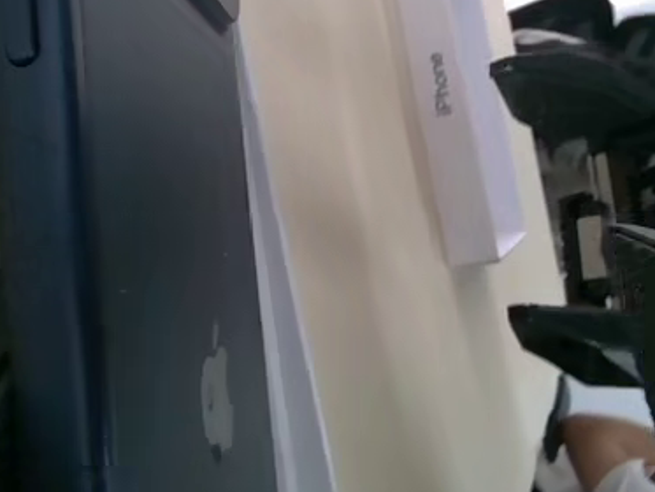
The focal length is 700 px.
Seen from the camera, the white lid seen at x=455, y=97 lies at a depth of 14 inches.
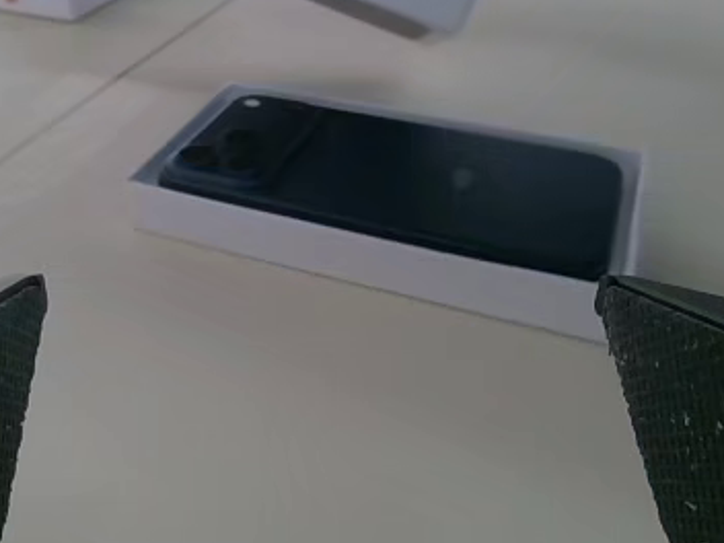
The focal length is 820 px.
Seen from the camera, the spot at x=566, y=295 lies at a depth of 10 inches.
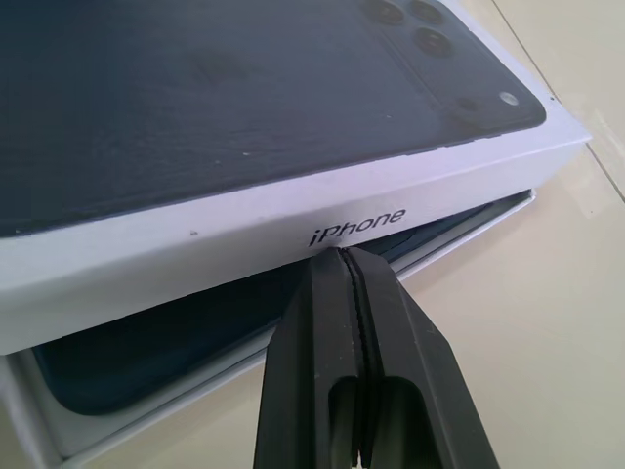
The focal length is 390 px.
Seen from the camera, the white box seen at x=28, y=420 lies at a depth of 4 inches.
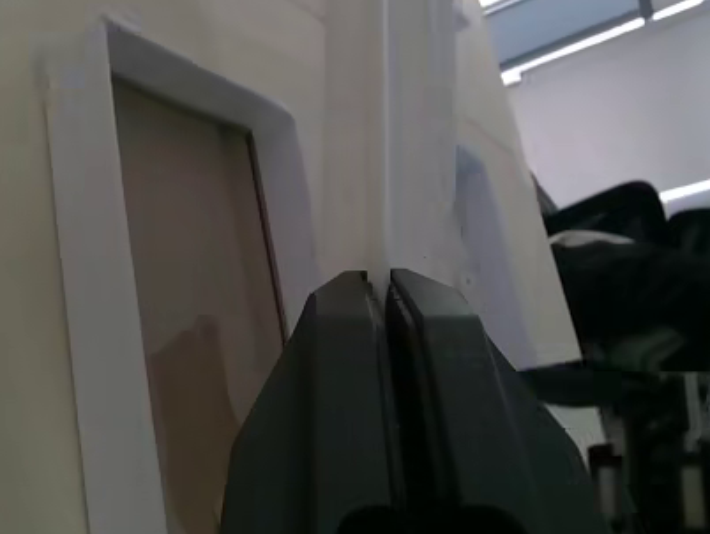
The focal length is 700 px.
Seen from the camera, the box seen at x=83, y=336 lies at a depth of 6 inches.
